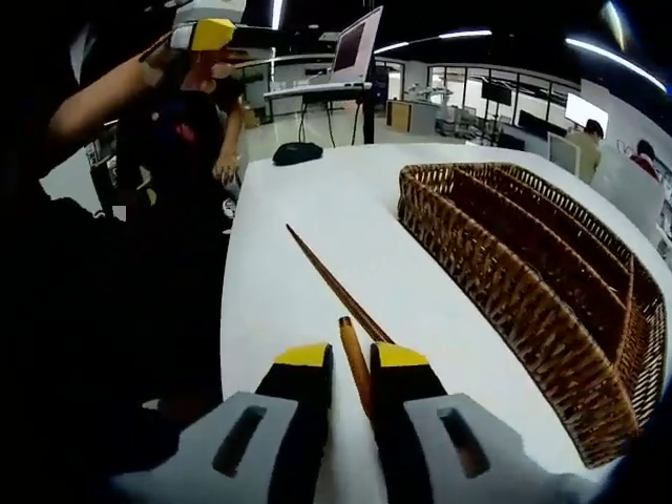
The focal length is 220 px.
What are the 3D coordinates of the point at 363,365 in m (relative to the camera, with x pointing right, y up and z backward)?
(0.009, -0.064, -0.106)

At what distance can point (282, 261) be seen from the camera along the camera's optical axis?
0.176m

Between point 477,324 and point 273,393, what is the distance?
0.437 ft

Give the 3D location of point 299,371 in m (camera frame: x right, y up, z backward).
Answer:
(-0.020, -0.052, -0.080)

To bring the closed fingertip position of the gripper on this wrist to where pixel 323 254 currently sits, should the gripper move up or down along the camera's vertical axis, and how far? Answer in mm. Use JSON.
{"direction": "up", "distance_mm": 48}

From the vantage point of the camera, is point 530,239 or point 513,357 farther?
point 530,239

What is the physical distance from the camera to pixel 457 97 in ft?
13.404

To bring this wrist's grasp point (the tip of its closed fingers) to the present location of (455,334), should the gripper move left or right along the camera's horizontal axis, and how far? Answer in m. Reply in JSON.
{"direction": "right", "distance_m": 0.059}

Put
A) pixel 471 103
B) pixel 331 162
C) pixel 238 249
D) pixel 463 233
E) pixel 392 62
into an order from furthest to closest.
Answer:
pixel 392 62 → pixel 471 103 → pixel 331 162 → pixel 238 249 → pixel 463 233

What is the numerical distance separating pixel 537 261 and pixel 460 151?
1.435ft

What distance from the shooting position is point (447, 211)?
15.6 cm

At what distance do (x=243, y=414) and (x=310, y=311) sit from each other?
91 mm

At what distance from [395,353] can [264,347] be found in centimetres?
7.4

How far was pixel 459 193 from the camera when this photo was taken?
0.765ft

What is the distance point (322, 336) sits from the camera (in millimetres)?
124

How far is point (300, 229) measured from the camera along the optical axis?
215 millimetres

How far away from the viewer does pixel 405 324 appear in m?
0.132

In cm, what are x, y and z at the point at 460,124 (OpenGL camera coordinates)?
(244.4, 262.9, -384.1)

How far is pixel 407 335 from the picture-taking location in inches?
4.94

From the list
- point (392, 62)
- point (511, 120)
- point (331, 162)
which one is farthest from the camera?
point (392, 62)

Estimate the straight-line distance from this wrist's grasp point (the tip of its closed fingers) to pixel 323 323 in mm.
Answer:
27

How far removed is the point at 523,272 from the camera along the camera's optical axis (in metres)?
0.100

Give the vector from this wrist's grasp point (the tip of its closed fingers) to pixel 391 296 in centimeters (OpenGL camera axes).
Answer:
(1.9, 1.9, -2.3)

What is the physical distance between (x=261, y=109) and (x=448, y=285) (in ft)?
19.115

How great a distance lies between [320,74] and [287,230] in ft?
20.730

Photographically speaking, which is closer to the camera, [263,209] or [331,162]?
[263,209]

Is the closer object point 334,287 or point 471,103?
point 334,287
